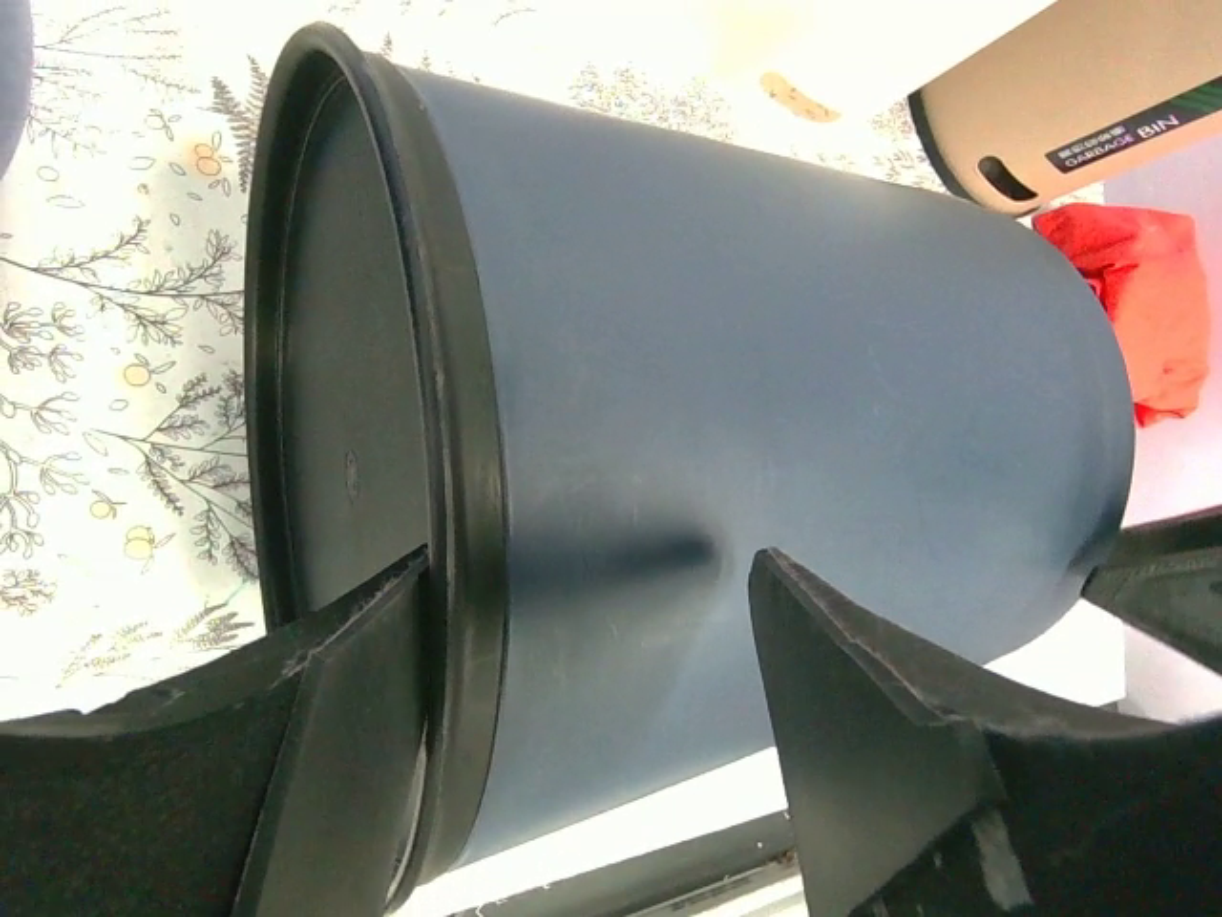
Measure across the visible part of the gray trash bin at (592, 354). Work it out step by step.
Real size ≈ 16.5 cm
Edge pixels: (550, 829), (737, 148)
Size in pixels = √((737 - 550)² + (829 - 148)²) = 706 px
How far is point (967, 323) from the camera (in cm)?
19.9
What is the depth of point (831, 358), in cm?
16.8
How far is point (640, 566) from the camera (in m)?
0.14
